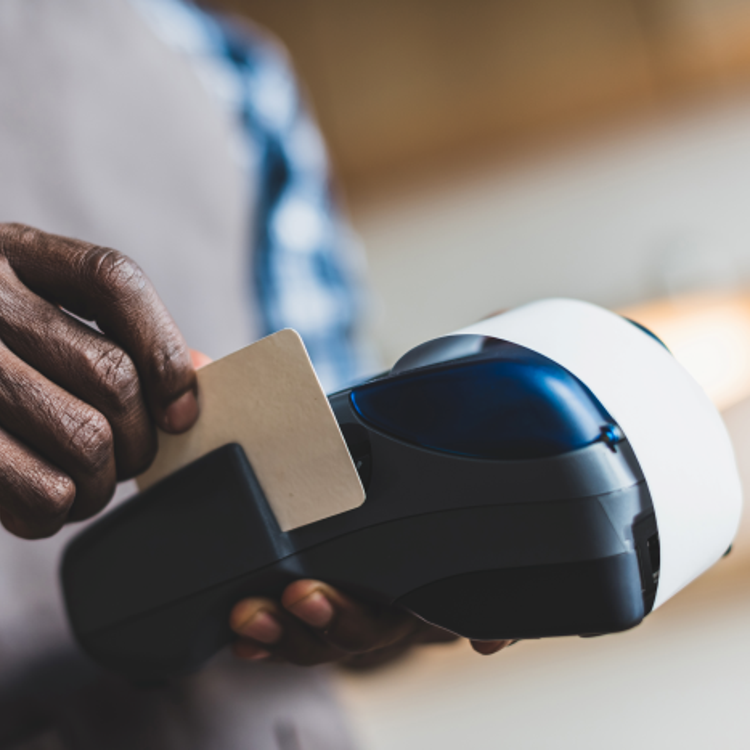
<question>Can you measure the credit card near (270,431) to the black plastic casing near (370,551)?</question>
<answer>Approx. 4.6 centimetres.</answer>
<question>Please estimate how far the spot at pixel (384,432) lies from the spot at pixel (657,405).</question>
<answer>Approx. 7.5 centimetres.</answer>
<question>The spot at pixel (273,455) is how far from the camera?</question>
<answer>Approx. 26.9 centimetres.</answer>
